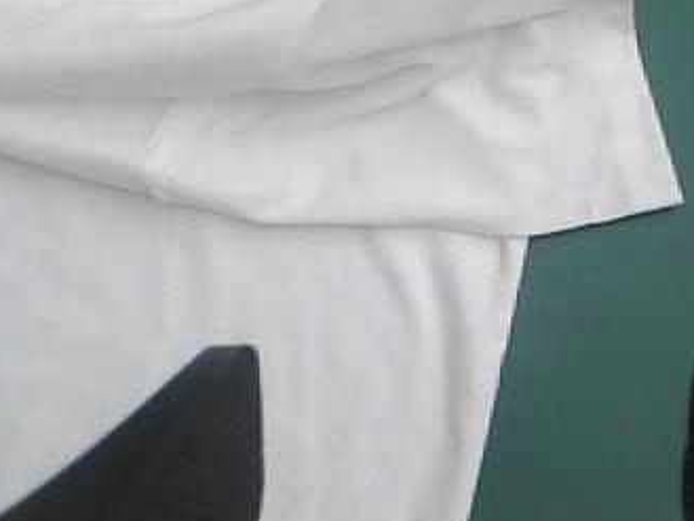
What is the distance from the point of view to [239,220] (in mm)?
386

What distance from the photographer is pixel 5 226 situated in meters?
0.394

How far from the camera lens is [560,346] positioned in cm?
38.2

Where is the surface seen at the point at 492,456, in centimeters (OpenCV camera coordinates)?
(5.2, 7.0, 37.8)

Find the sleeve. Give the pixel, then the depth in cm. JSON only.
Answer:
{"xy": [488, 51], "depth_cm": 39.5}

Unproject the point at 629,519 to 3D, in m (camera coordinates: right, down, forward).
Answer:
(0.100, 0.092, 0.373)

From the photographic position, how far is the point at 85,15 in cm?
39.7

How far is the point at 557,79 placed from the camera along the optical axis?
39.2 cm

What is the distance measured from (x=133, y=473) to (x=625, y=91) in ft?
1.093

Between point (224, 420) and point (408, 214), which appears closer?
point (224, 420)

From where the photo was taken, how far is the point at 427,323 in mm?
379

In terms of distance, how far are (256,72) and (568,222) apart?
0.424 feet

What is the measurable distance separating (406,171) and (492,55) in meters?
0.058

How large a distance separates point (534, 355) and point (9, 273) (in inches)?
7.50

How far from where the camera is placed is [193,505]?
0.330 ft

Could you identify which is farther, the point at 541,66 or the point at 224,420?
the point at 541,66

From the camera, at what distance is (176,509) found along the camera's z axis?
96 millimetres
